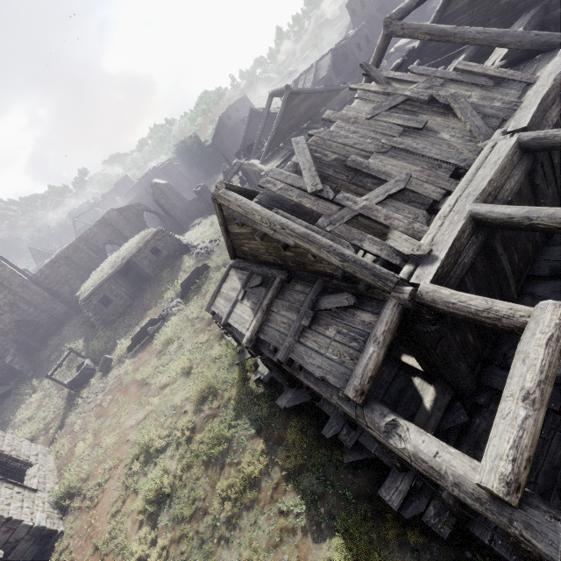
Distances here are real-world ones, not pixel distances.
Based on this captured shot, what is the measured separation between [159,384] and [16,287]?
2009 cm

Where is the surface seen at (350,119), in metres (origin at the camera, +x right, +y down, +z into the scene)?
(2.09, -4.82, 8.41)

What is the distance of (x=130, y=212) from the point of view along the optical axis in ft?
99.6

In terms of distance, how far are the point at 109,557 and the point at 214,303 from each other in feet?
29.1

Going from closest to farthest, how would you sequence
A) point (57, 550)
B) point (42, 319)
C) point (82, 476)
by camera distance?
point (57, 550) → point (82, 476) → point (42, 319)

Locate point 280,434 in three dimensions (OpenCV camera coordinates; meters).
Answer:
(0.01, 5.03, 9.17)

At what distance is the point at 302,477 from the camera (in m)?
7.82

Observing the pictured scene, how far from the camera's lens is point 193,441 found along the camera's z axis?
10.8 m

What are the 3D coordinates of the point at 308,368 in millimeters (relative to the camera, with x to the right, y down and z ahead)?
(647, 2000, 6367)

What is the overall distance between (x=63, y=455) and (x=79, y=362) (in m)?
7.89

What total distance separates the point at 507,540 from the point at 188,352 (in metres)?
13.5

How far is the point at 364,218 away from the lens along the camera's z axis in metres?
6.69

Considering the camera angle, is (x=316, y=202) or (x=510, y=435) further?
(x=316, y=202)

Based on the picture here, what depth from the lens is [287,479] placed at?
7.98 m

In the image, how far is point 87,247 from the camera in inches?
1104

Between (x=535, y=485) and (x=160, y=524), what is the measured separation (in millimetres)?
10031

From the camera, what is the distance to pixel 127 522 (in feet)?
31.2

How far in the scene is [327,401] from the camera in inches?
313

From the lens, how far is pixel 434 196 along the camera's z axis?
655 centimetres

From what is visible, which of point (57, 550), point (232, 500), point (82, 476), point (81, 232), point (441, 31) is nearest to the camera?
point (232, 500)

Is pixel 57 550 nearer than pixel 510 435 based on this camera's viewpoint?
No

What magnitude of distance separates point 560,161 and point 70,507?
20671mm
